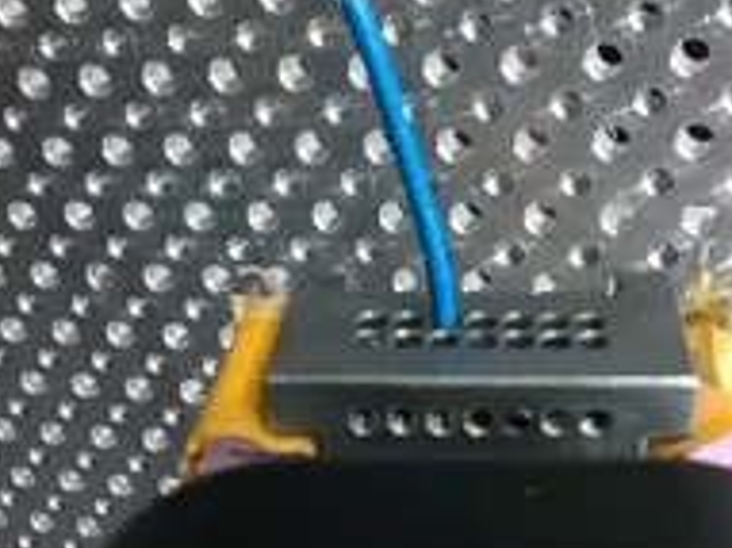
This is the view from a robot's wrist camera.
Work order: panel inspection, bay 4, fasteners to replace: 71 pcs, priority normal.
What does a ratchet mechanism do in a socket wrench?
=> It lets the handle swing back freely while turning the fastener in only one direction.
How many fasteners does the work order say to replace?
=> The work order says to replace 71 pieces.
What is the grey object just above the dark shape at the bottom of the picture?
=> It is a metal piece with rows of round holes in it.
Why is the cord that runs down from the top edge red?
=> It isn't red; the cord is blue.
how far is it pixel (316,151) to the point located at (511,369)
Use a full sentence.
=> Between pixel (316,151) and the point located at (511,369), the distance is 0.203 meters.
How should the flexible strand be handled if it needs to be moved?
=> Hold it gently and avoid bending it sharply, so it doesn't kink.
